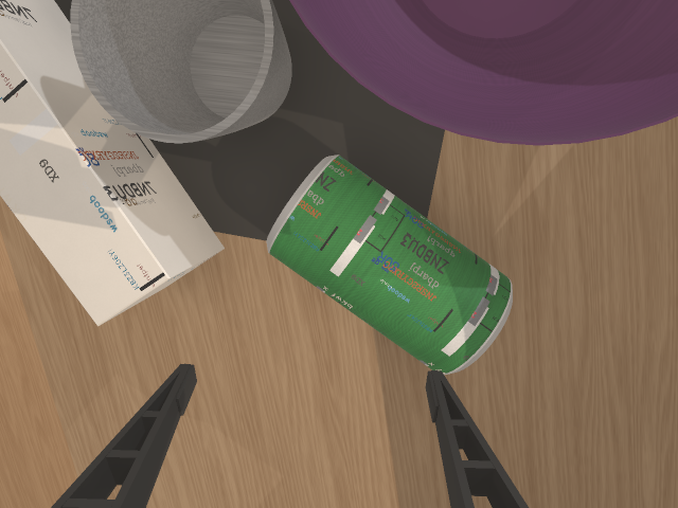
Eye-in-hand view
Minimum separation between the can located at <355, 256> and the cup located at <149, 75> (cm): 3.7
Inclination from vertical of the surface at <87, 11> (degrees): 5
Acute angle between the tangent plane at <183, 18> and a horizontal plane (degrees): 81
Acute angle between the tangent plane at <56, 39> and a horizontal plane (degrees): 90
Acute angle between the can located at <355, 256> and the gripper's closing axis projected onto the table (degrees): 34
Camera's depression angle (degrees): 75
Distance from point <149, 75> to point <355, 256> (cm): 14.4
